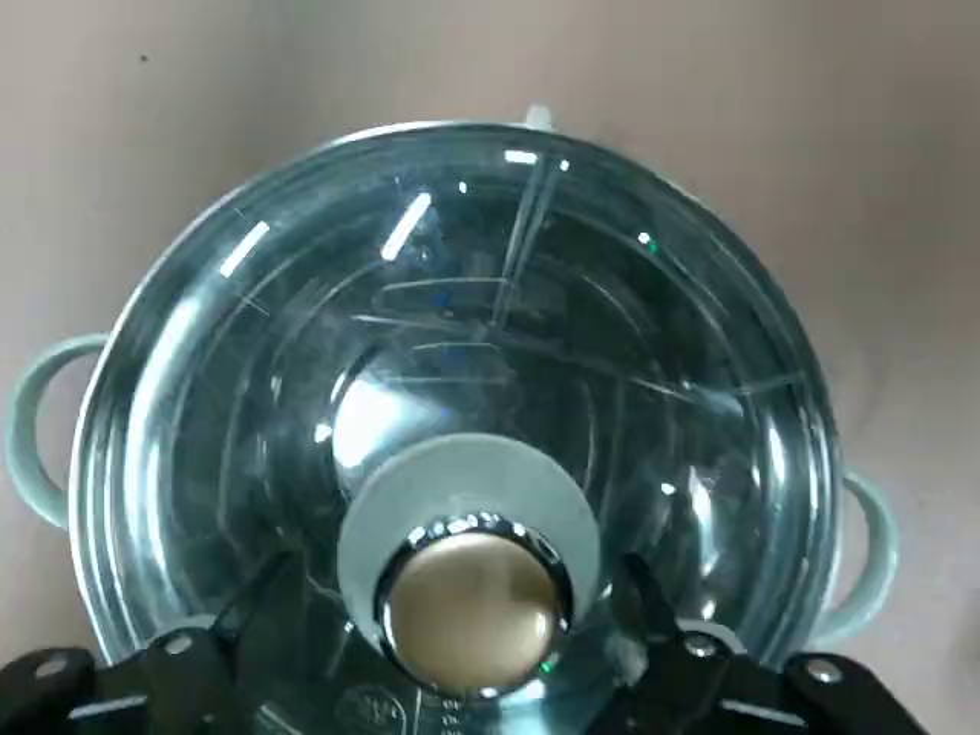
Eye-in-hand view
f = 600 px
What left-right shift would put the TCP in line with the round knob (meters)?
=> 0.004 metres right
